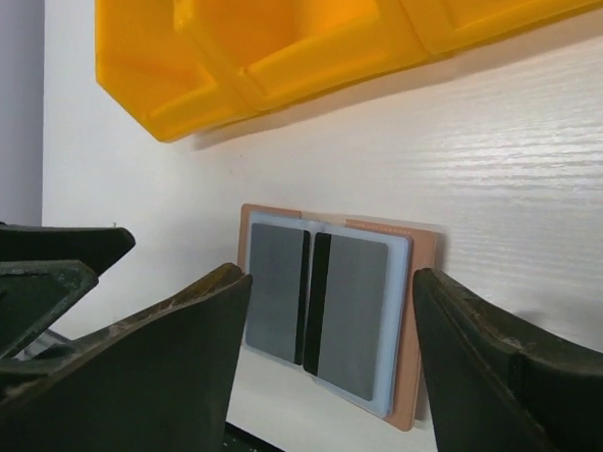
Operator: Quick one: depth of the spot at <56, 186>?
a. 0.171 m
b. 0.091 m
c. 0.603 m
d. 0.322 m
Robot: c.
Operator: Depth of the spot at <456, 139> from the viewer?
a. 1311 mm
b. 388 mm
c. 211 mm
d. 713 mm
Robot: c.
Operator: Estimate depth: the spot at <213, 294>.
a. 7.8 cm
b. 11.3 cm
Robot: b.
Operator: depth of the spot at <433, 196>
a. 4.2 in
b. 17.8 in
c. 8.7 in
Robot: c.
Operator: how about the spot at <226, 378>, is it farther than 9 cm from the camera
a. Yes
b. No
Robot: a.
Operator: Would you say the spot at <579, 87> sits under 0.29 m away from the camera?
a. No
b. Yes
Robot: b.
